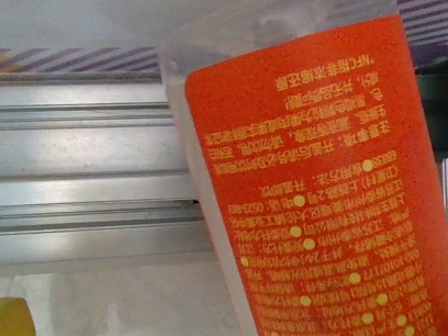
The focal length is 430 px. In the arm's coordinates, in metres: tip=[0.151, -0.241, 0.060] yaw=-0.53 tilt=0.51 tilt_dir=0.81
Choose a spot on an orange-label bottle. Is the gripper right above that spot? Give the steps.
Orange-label bottle: at (310, 126)
Going straight down, the gripper lands at: (246, 317)
Gap right in the image ≈ 0.010 m
Gap up in the image ≈ 0.040 m
Image right, in the arm's axes = (cos(yaw), sin(yaw)) = (cos(-0.53), sin(-0.53)) = (0.863, -0.506)
Image up, in the arm's axes = (-sin(yaw), cos(yaw)) = (0.506, 0.863)
Move = gap right × image right + gap up × image up = 0.010 × (0.863, -0.506) + 0.040 × (0.506, 0.863) = (0.029, 0.029) m
Target = tip + move = (0.151, -0.241) + (0.029, 0.029) = (0.180, -0.212) m
Distance to move = √(0.029² + 0.029²) = 0.041 m
Lined up (within 0.02 m)? 0.041 ≥ 0.02, so no
